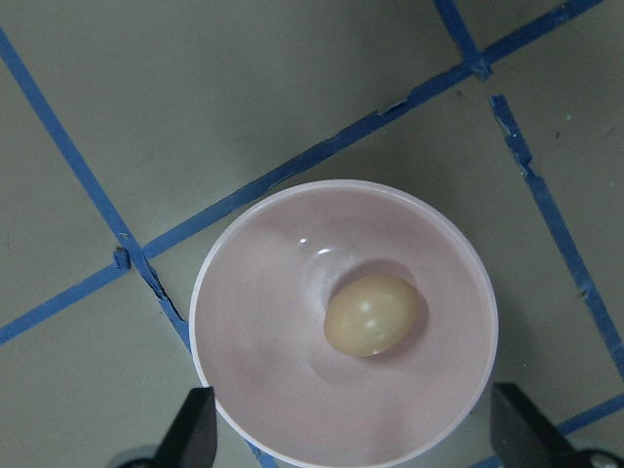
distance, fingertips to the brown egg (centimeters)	9.3
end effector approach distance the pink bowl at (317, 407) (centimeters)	9.5
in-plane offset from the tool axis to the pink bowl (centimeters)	left: 1.1 and down: 5.2
